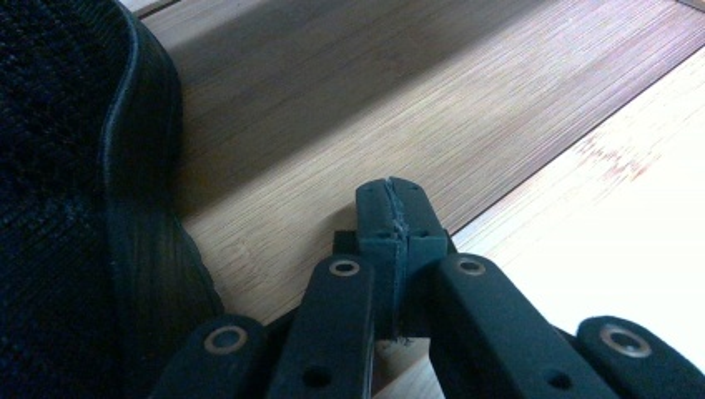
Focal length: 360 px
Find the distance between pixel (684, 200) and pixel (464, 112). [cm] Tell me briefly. The straight-line distance between pixel (684, 200) and pixel (464, 112) is 7.4 cm.
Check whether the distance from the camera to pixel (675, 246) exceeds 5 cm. Yes.
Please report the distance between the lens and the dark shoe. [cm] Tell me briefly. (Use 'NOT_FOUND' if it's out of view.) The range from the camera to the dark shoe is 8.7 cm.
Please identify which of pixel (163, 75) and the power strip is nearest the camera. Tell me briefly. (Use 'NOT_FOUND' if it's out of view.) NOT_FOUND
